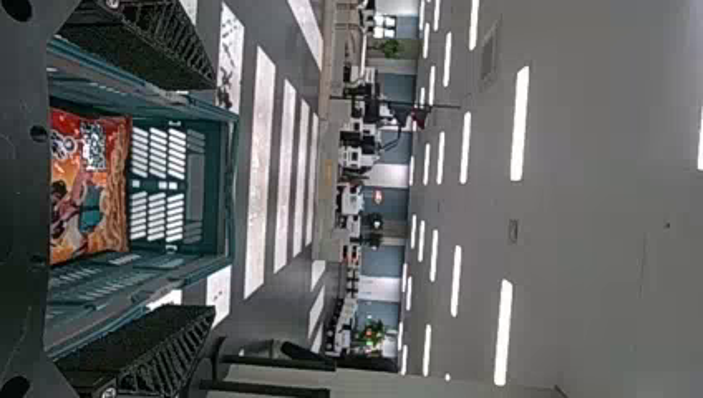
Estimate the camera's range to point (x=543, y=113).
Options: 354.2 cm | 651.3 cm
354.2 cm
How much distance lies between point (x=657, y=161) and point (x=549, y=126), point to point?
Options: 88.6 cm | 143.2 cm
143.2 cm
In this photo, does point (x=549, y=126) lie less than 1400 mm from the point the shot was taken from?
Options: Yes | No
No
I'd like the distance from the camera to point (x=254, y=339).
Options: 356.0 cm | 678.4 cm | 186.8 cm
356.0 cm
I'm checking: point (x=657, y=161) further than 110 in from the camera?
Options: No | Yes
No
